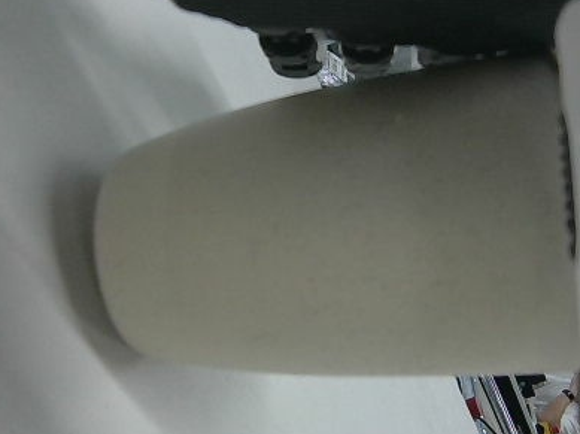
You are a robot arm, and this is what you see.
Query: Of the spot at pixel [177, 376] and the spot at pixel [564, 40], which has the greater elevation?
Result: spot at pixel [564, 40]
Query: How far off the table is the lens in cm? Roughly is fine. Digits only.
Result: 10
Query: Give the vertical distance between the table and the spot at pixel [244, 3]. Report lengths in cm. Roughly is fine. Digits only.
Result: 7
